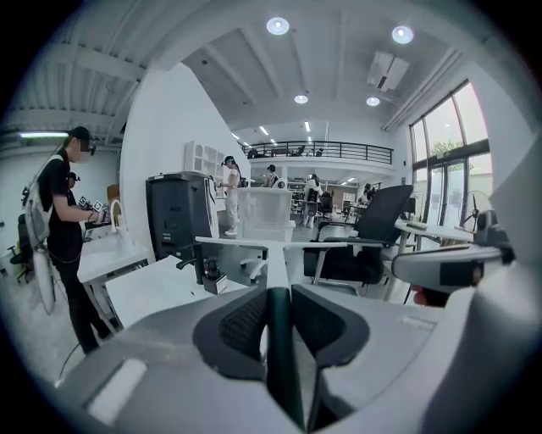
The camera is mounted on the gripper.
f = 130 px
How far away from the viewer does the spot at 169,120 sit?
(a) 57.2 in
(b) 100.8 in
a
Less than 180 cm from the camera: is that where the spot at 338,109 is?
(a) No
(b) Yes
a
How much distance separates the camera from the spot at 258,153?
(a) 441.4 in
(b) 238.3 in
b
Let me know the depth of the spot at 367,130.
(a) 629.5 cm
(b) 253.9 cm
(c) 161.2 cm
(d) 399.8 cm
d
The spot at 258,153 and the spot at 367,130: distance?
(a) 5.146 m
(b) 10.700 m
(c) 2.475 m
a
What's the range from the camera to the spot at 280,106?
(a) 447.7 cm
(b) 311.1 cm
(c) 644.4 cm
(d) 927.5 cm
a
